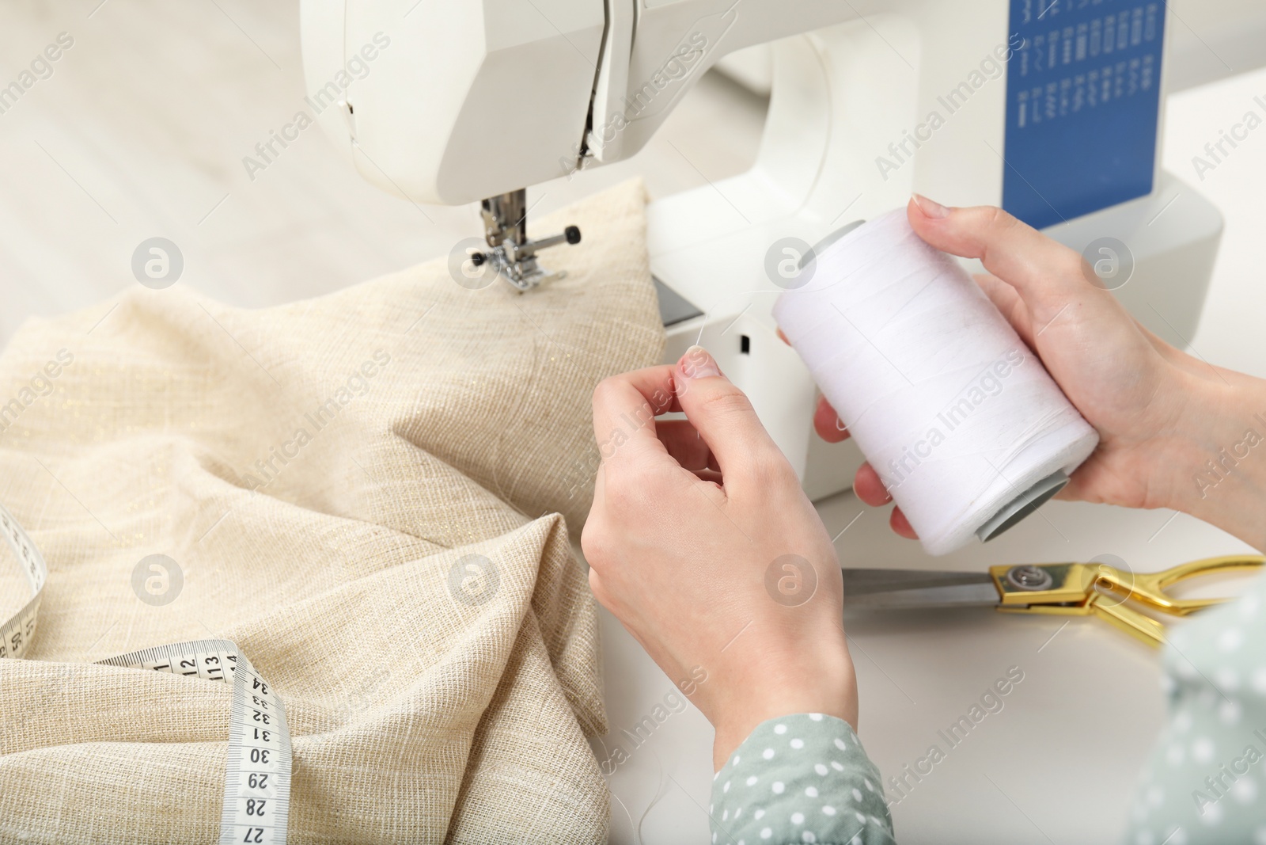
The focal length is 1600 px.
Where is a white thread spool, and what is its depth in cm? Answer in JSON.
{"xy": [930, 384], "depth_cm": 48.8}
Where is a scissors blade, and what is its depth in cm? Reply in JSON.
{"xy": [917, 589], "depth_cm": 52.8}
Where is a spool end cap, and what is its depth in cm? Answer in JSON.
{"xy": [1022, 506], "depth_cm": 49.1}
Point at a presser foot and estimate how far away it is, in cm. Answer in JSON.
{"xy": [517, 242], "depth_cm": 57.1}
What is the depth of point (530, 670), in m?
0.481
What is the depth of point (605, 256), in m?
0.600
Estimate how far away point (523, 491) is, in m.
0.563
